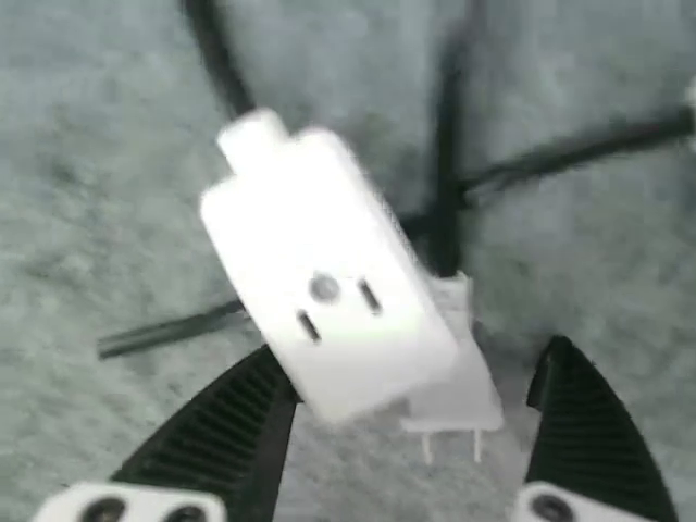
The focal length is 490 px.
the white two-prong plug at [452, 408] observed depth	4.6 inches.
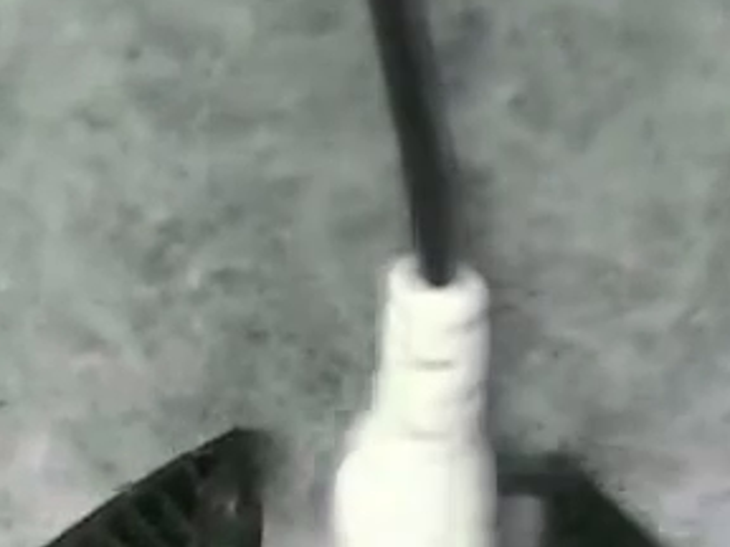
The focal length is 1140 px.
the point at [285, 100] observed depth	3.8 inches.
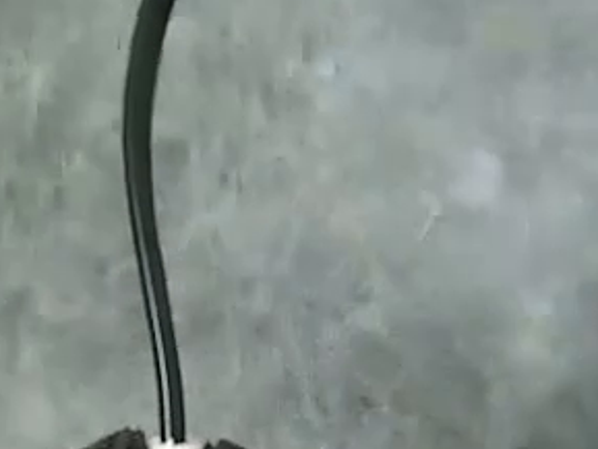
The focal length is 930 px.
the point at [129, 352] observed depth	8.1 inches.
